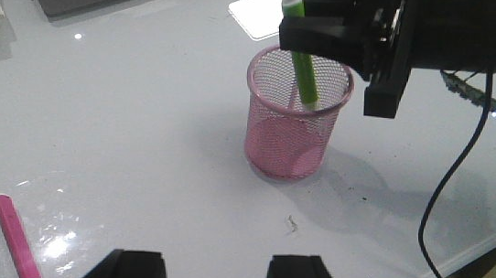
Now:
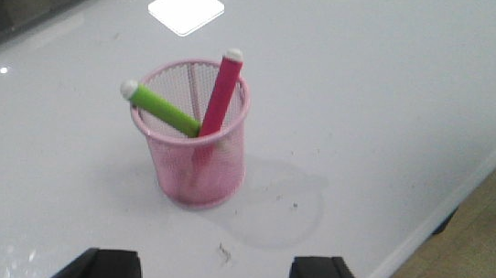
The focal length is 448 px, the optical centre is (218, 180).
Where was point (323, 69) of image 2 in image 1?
[413, 87]
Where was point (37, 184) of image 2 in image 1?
[137, 127]
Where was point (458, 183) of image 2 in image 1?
out of view
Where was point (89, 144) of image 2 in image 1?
[187, 103]
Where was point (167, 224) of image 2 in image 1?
[245, 187]
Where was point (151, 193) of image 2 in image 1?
[235, 158]
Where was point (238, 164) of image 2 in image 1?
[322, 148]
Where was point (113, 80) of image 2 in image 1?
[217, 54]
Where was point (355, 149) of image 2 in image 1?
[430, 163]
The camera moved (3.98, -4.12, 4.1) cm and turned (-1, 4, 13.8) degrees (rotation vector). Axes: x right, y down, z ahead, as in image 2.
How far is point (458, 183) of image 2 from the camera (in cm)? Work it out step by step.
Same point in image 1: out of view, so can't triangulate
Depth by eye ≈ 39.0 cm
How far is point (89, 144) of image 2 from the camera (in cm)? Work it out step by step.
Same point in image 1: (187, 103)
Lens distortion: small
With the camera's turn undone = (187, 103) rotated by (1, -4, -13.8) degrees = (137, 108)
Parallax in x = 137 - 89 = 48 px
Pixels from centre = 137 - 218 = -81 px
Depth = (focal length × move right - pixels from centre × move ahead) / parallax = (448 × 3.98 - (-81) × 4.1) / 48 = (1783.04 - (-332.1)) / 48 = 2115.14 / 48 = 44.1 cm
